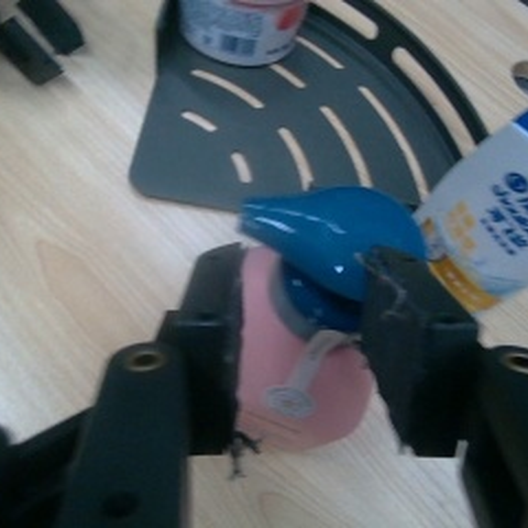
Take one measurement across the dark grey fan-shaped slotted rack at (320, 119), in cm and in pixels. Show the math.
Physical size ≈ 21.0 cm
Edges: (150, 105), (471, 105)
Size in pixels = 471 - 150 = 321 px
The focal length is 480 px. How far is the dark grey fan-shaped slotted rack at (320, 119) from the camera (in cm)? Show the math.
Distance = focal length * physical size / size in pixels = 480 * 21.0 / 321 = 31.4 cm
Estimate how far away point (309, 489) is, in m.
0.226
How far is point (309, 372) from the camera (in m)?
0.151
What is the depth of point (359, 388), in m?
0.161
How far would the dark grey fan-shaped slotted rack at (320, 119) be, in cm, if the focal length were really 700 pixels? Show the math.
Distance = focal length * physical size / size in pixels = 700 * 21.0 / 321 = 45.8 cm
